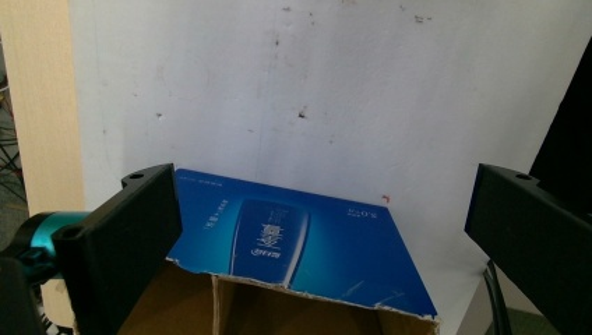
Given pixel (90, 147) and pixel (275, 318), return the one closer to the camera.
=> Pixel (275, 318).
Given pixel (134, 279) and pixel (514, 168), return the one closer to the camera.
=> Pixel (134, 279).
Given pixel (185, 285) and pixel (92, 164), return the one closer to the camera.
=> Pixel (185, 285).
Depth to pixel (316, 90), please.
=> 0.315 metres.
